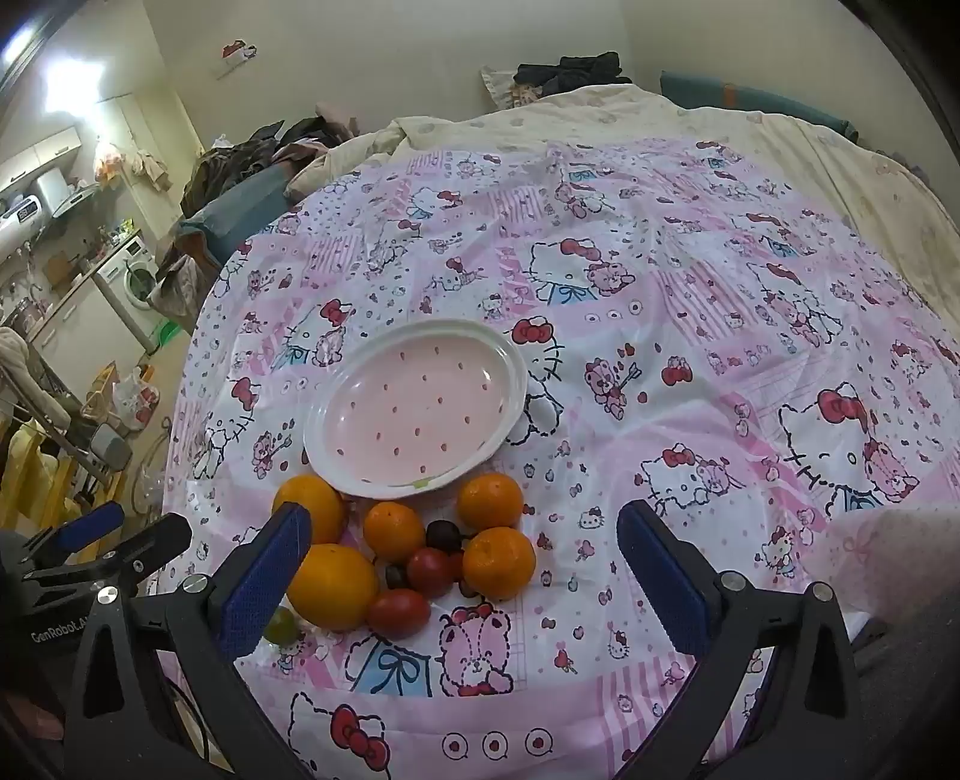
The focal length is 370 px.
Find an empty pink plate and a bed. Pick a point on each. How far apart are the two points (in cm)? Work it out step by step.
Empty pink plate: pixel (414, 407), depth ~ 33.4 cm
Bed: pixel (690, 312), depth ~ 29.6 cm
Gap across the image ~ 27.2 cm
Depth gap = 33.4 - 29.6 = 3.8 cm
Total distance = sqrt(gap across the image**2 + depth gap**2) = sqrt(27.2**2 + 3.8**2) = 27.5 cm
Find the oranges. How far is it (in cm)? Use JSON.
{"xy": [330, 585], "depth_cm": 19.5}
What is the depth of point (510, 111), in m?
1.03
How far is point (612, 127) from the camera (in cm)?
79.6
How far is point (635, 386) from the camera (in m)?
0.28
